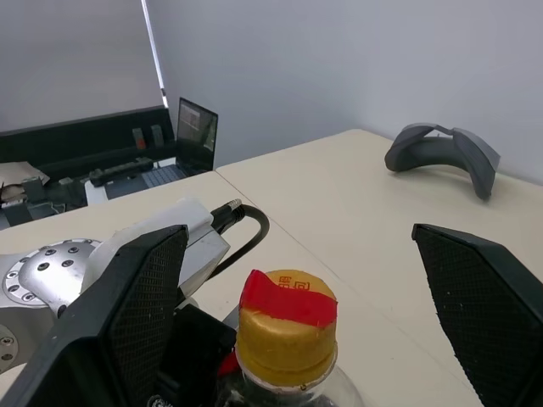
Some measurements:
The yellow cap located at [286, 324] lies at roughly 3.4 inches from the camera.
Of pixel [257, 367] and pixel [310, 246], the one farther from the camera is pixel [310, 246].
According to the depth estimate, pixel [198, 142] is 35.7 inches from the camera.
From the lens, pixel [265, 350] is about 3.4 inches away.
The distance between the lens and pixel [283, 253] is 16.8 inches.
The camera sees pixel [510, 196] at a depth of 19.6 inches.
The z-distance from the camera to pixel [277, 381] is 3.5 inches.
